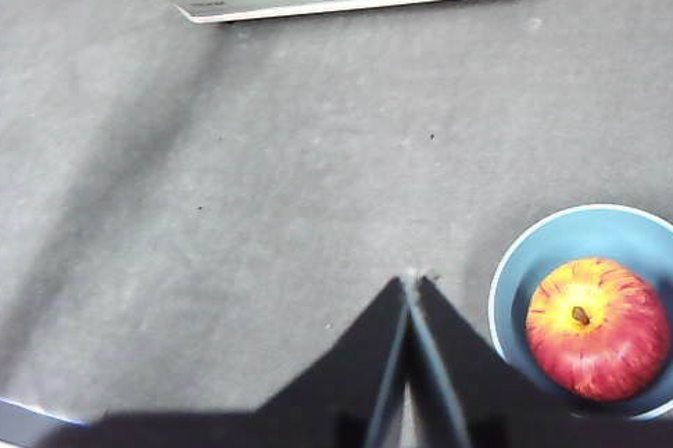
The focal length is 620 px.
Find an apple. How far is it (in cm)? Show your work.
Location: (597, 325)
Edges: (566, 387), (630, 271)
Apparent size = √((630 − 566)² + (387 − 271)²) = 132 px
Actual size ≈ 6.8 cm
Depth = focal length × actual size / apparent size = 620 × 6.8 / 132 = 31.9 cm
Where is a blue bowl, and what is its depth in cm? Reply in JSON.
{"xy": [630, 236], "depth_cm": 36.9}
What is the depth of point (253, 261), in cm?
50.0
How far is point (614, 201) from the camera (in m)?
0.420
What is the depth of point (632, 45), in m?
0.475
